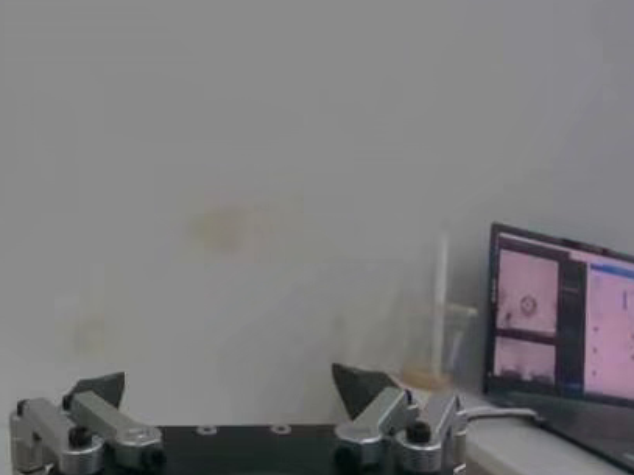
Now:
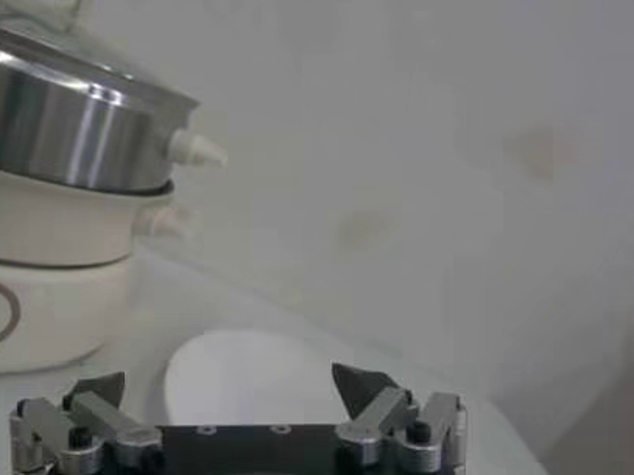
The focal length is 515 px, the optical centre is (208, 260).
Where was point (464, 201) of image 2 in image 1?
[174, 285]
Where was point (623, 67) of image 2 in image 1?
[262, 154]
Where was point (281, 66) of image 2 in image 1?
out of view
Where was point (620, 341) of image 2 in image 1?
[329, 369]
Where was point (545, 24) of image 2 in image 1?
[195, 128]
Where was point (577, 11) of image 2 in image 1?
[215, 116]
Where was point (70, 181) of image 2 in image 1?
out of view
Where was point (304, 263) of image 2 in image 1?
[44, 378]
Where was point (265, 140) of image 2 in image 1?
out of view
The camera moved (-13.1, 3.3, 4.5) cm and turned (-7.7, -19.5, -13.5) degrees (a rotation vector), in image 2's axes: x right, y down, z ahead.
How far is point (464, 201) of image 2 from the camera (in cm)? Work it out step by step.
Match in image 1: (174, 285)
Lens distortion: small
Without the rotation = (174, 285) rotated by (7.7, 19.5, 13.5) degrees = (355, 228)
Shift in x = 355 - 464 = -109 px
Pixels from centre = 355 - 208 = 147 px
Depth = (focal length · move right - pixels from centre · move ahead) / shift = (515 · (-13.1) - 147 · 4.5) / (-109) = (-6746.5 - 661.5) / (-109) = -7408 / (-109) = 68.0 cm
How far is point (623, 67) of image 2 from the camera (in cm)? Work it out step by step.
Match in image 1: (262, 154)
Lens distortion: too large to triangulate
Depth ≈ 60.3 cm
